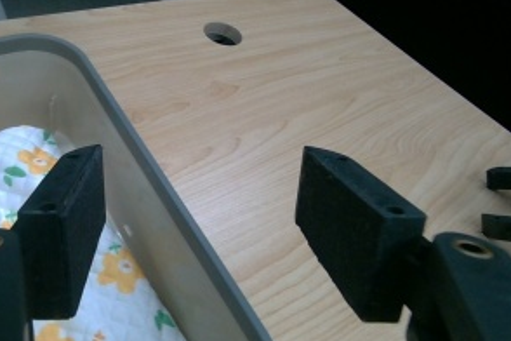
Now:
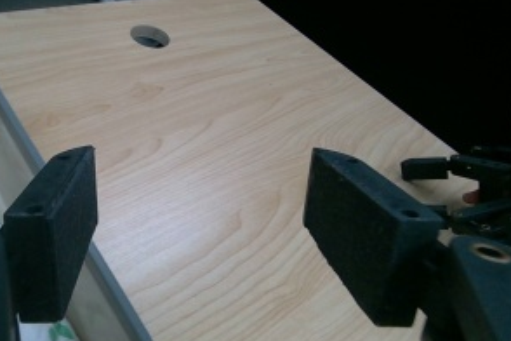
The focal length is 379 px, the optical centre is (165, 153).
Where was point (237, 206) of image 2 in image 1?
hidden
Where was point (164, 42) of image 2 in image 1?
[235, 39]
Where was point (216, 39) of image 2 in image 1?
[288, 36]
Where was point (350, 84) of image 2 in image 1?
[428, 85]
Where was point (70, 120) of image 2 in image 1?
[153, 117]
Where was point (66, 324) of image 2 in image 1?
[167, 312]
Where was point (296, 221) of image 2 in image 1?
hidden
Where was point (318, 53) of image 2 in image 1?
[393, 51]
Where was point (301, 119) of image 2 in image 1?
[377, 121]
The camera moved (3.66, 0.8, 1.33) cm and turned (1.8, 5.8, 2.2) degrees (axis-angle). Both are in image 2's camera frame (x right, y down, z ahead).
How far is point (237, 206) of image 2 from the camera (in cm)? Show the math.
Same point in image 1: hidden, so can't triangulate
Depth: about 32.1 cm
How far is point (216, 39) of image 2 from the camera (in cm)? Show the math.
Same point in image 1: (288, 36)
Lens distortion: small
With the camera's turn undone = (288, 36) rotated by (-1.8, -5.8, -2.2) degrees = (242, 48)
Shift in x = 242 - 216 = 26 px
Pixels from centre = 242 - 165 = 77 px
Depth = (focal length * move right - pixels from centre * move ahead) / shift = (379 * 3.66 - 77 * 1.33) / 26 = (1387.14 - 102.41) / 26 = 1284.73 / 26 = 49.4 cm
